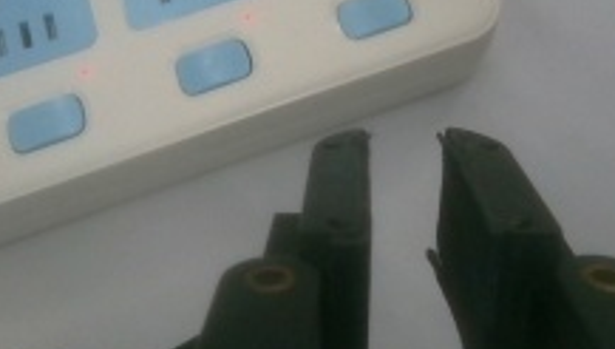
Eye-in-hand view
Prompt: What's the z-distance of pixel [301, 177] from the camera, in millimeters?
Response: 174

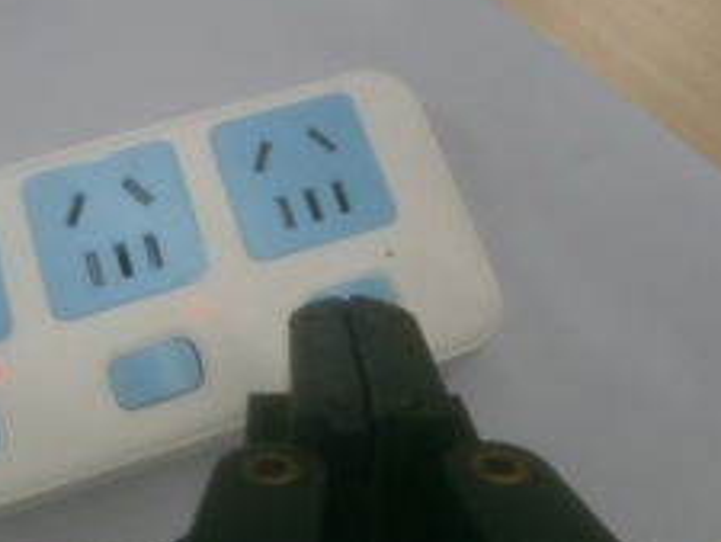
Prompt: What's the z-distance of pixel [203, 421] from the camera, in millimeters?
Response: 136

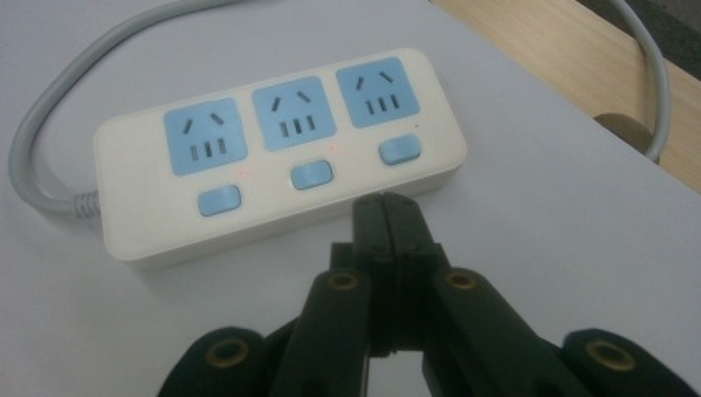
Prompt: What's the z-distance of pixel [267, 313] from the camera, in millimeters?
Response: 173

